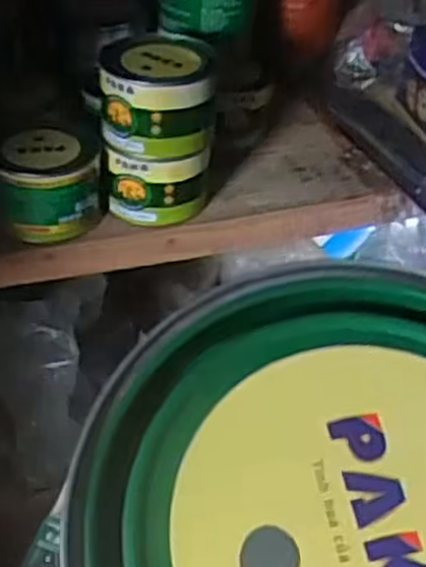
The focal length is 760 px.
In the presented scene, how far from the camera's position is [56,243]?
684mm

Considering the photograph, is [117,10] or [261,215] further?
[117,10]

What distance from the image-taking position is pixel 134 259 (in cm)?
72.7

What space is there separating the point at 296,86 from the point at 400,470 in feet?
2.632

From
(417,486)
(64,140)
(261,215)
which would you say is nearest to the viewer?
(417,486)

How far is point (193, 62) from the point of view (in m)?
0.682

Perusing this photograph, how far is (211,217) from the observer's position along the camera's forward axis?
74.1 cm

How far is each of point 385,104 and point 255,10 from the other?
0.703ft

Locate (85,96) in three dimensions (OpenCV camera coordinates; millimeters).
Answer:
(-128, -187, 765)

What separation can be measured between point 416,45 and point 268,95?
0.200 m

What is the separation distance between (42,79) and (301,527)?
76.0 centimetres

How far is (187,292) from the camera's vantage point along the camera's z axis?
1122mm

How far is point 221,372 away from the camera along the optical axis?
0.143m

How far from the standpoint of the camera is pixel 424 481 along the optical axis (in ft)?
0.445

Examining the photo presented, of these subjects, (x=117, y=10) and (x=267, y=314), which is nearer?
(x=267, y=314)

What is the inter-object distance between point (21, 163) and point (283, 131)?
1.103 feet

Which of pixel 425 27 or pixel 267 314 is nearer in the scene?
pixel 267 314

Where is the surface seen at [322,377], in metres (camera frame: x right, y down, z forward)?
(0.020, 0.018, 0.144)

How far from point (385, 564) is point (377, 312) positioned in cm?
4.7

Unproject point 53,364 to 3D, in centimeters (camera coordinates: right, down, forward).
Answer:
(-16.9, 8.6, 78.9)

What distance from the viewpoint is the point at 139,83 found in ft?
2.091

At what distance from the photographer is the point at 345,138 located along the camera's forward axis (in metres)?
0.873

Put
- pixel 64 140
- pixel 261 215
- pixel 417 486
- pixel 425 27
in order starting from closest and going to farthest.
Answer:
pixel 417 486
pixel 64 140
pixel 261 215
pixel 425 27
